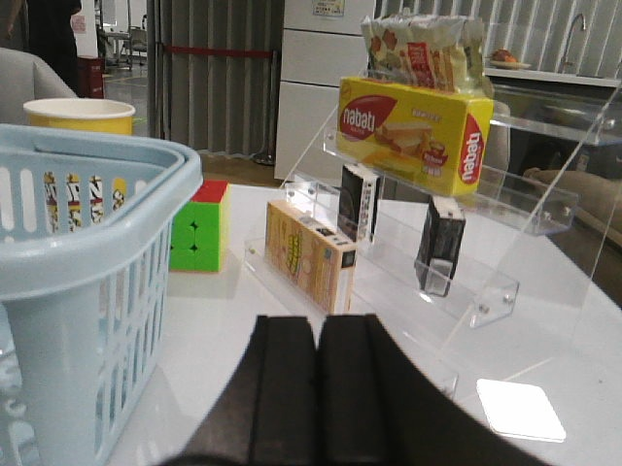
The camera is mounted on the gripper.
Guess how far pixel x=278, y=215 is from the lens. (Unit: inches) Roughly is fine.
Roughly 22 in

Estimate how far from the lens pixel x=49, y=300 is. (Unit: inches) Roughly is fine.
Roughly 8 in

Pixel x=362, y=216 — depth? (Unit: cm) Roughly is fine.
Roughly 51 cm

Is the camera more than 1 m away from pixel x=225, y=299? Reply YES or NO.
NO

